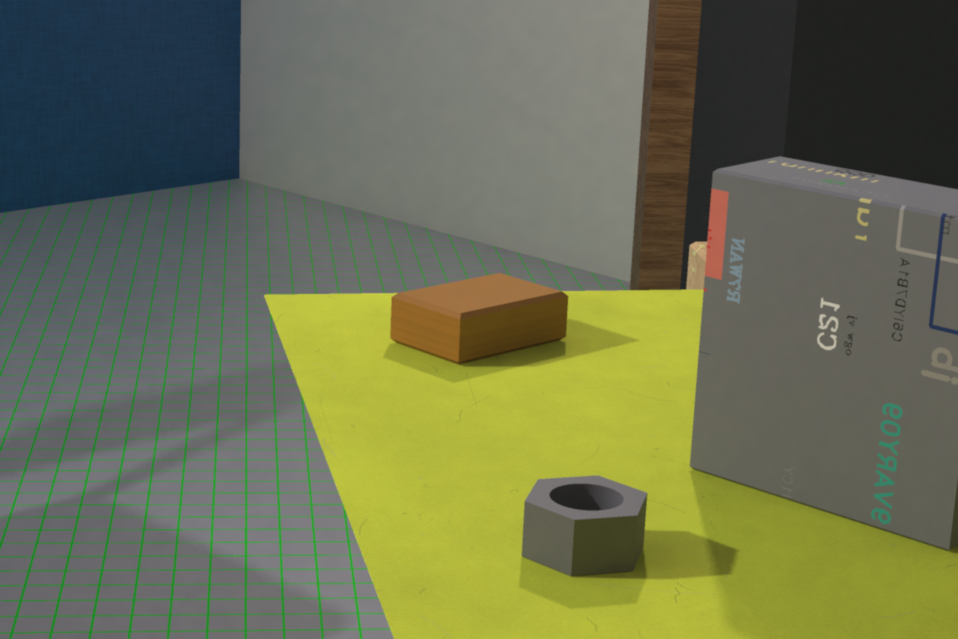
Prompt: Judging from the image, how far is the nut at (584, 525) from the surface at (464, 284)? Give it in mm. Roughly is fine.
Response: ~192 millimetres.

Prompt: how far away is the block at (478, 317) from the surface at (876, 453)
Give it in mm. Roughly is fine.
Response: ~155 millimetres.

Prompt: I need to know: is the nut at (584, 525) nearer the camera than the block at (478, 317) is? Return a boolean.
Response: True

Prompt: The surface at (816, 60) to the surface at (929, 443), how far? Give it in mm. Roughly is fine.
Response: ~1309 millimetres.

